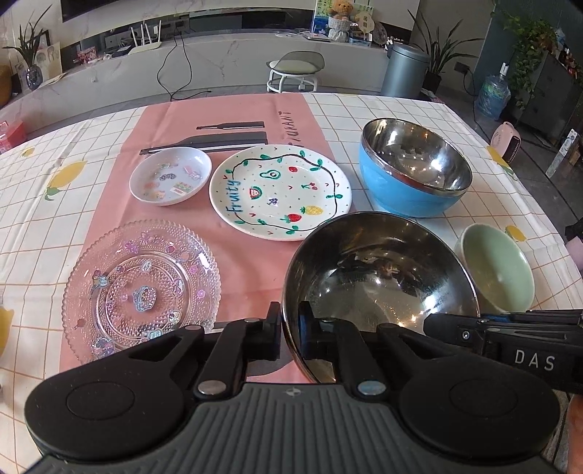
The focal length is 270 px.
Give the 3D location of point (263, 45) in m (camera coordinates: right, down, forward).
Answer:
(-0.166, -1.116, 1.232)

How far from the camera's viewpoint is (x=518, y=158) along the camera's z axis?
140.2 cm

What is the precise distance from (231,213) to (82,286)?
0.164 m

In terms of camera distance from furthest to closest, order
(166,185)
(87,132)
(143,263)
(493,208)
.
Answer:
(87,132)
(493,208)
(166,185)
(143,263)

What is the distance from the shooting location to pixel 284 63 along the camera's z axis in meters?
1.180

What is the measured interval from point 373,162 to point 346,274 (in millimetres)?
114

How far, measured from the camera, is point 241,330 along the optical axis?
95 mm

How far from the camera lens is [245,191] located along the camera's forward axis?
0.913ft

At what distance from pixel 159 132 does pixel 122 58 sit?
54.52 inches

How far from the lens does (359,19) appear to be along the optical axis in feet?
4.175

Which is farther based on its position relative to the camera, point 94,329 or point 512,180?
point 512,180

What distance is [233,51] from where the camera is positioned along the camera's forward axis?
122.7cm

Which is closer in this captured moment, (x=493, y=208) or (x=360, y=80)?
(x=493, y=208)

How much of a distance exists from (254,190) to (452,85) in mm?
2474

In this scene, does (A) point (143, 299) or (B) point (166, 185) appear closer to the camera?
(A) point (143, 299)

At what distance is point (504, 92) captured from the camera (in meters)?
1.535

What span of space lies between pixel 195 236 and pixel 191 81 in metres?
1.520

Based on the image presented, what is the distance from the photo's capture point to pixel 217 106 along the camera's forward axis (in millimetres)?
410

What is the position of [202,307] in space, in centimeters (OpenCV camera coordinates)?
(-7.1, 5.1, 20.3)

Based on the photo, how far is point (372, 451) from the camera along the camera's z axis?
39mm

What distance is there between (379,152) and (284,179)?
0.109m

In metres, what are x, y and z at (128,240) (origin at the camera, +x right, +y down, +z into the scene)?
(-0.158, -0.003, 0.229)

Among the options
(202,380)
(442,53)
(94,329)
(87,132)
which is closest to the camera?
(202,380)
